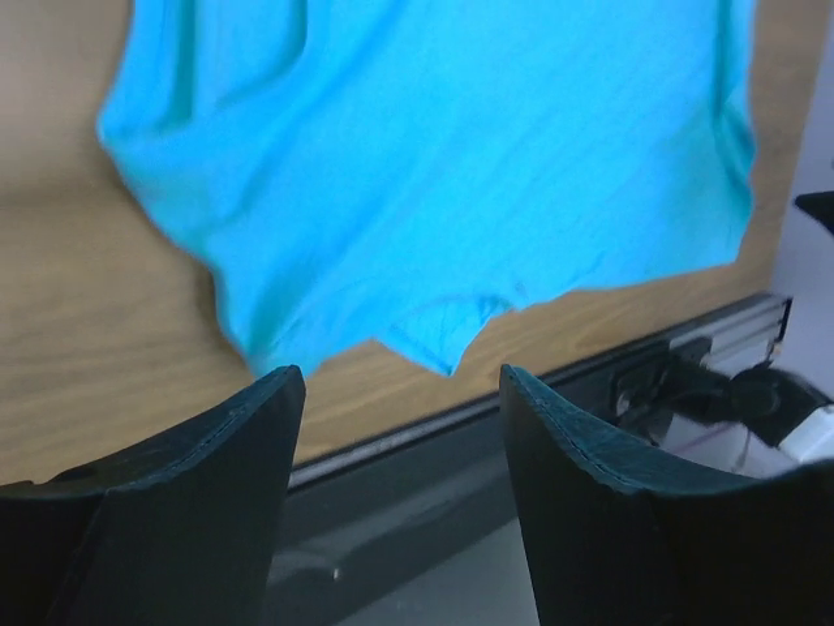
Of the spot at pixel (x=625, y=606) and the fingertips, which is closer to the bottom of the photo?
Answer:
the spot at pixel (x=625, y=606)
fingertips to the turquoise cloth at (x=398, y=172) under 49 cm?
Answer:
yes
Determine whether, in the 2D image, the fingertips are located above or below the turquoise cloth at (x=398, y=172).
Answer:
below
